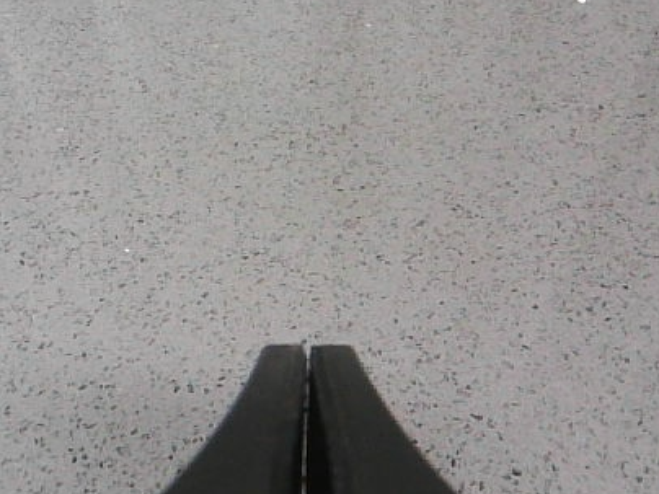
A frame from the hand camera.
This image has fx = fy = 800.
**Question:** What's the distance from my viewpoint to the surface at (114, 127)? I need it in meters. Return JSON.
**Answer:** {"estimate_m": 0.414}

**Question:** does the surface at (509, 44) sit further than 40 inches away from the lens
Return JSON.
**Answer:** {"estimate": false}

